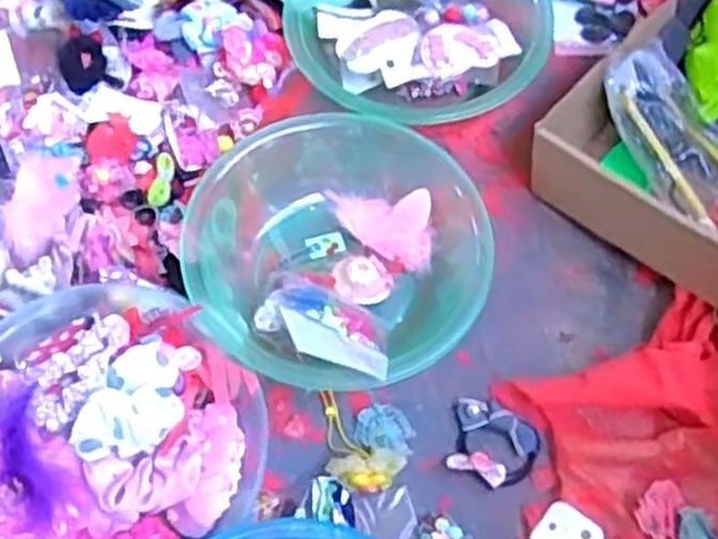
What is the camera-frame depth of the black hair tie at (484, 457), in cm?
64.6
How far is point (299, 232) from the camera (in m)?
0.643
